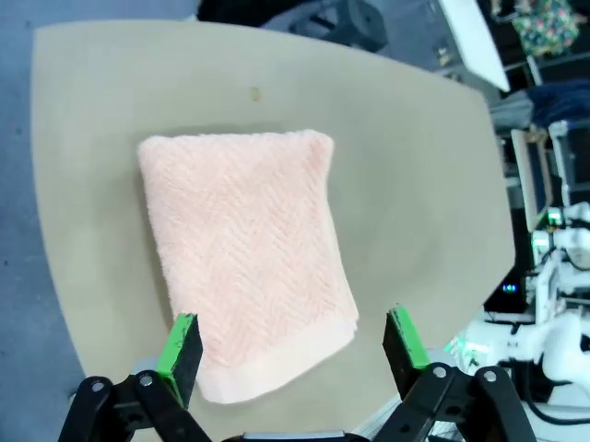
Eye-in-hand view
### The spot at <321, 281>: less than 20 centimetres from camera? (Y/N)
N

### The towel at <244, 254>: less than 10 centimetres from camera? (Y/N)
N

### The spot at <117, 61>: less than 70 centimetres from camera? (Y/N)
Y

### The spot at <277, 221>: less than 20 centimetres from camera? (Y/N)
N

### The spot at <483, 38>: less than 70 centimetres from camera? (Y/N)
N

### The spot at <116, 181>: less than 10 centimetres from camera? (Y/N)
N

